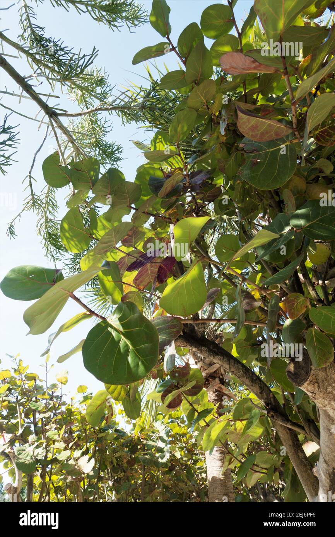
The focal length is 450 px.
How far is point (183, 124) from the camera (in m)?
1.46
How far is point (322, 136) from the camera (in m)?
1.34
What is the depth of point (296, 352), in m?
1.35
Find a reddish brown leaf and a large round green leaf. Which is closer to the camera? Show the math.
Reddish brown leaf: pixel (242, 64), depth ≈ 118.9 cm
Large round green leaf: pixel (122, 347), depth ≈ 106.4 cm
Comparison: 106.4 < 118.9
Answer: large round green leaf
